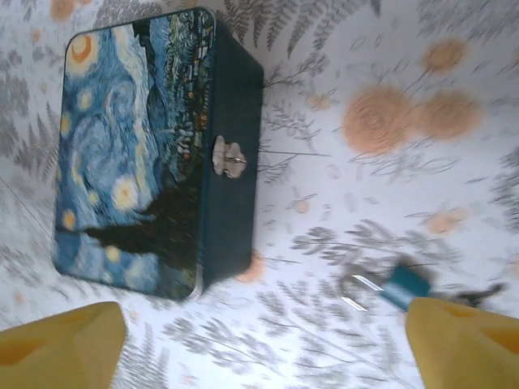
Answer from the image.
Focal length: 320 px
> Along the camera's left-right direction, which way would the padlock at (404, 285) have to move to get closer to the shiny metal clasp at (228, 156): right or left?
left
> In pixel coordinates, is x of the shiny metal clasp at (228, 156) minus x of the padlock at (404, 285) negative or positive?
negative
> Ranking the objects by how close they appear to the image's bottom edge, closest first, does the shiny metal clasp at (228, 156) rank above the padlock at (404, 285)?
no
